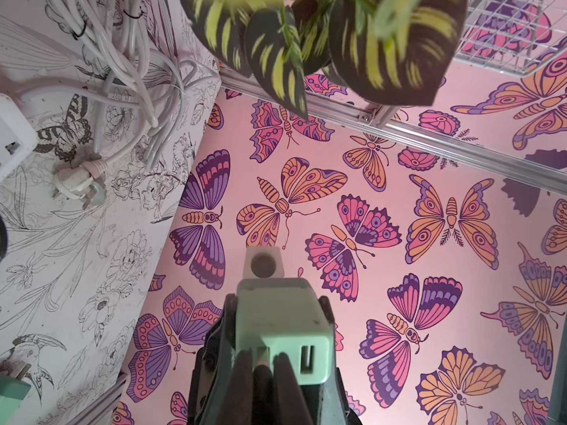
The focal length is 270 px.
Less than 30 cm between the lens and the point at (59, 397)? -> No
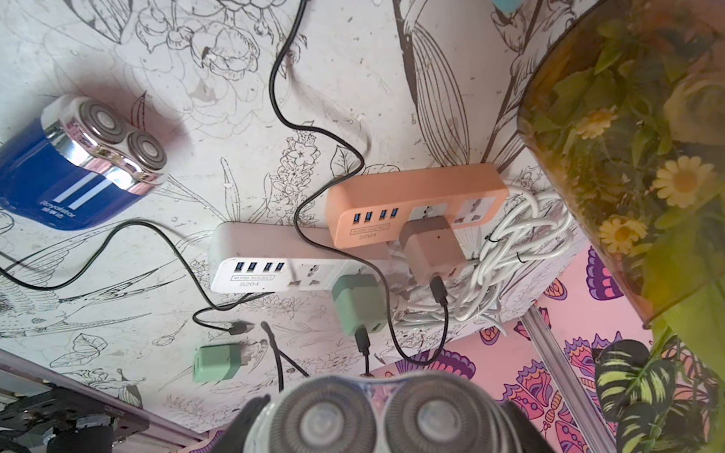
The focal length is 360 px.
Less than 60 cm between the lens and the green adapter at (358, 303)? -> Yes
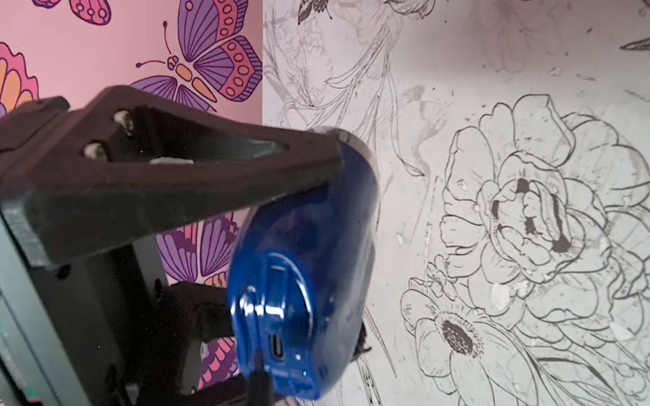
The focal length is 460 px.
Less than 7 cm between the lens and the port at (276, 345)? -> No
